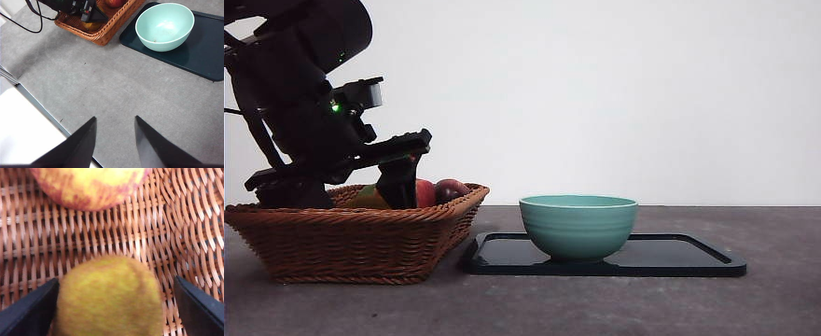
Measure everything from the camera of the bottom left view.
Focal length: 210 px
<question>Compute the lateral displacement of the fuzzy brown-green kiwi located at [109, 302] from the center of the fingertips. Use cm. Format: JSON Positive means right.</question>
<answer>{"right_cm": -0.4}</answer>
